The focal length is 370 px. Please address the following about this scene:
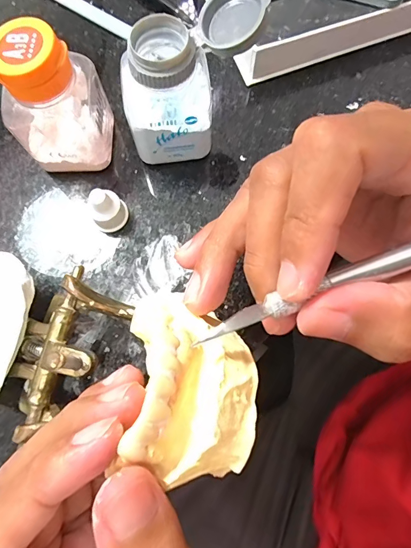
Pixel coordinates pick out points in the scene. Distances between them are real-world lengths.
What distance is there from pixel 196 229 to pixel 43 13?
18.3cm

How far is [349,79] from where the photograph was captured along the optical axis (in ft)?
0.715

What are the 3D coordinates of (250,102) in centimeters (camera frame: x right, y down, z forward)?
(2.7, -10.3, 21.5)

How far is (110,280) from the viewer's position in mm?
195

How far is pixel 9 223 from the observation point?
0.201m

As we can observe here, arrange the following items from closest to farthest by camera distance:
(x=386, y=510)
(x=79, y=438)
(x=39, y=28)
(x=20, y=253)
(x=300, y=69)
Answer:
1. (x=79, y=438)
2. (x=39, y=28)
3. (x=20, y=253)
4. (x=300, y=69)
5. (x=386, y=510)

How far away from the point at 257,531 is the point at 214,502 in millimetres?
49

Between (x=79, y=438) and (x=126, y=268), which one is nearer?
(x=79, y=438)

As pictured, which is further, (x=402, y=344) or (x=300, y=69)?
(x=300, y=69)

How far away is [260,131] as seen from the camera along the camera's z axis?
212 mm

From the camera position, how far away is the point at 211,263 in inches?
4.99

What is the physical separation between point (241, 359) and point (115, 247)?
105mm

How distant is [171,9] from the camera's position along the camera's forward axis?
225mm

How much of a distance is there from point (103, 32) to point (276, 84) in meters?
0.117

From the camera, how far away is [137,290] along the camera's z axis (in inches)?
7.63

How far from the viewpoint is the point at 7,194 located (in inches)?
8.07

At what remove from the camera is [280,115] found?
21.5 centimetres

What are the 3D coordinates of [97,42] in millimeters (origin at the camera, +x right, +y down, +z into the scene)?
(-69, -148, 225)

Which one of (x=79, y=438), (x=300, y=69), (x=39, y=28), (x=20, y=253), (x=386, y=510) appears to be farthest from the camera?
(x=386, y=510)

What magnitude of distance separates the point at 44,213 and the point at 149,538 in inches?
6.38

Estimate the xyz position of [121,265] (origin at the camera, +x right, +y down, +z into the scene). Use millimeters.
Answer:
(-44, -5, 197)

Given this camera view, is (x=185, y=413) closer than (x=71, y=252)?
Yes

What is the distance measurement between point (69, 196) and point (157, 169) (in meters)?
0.052
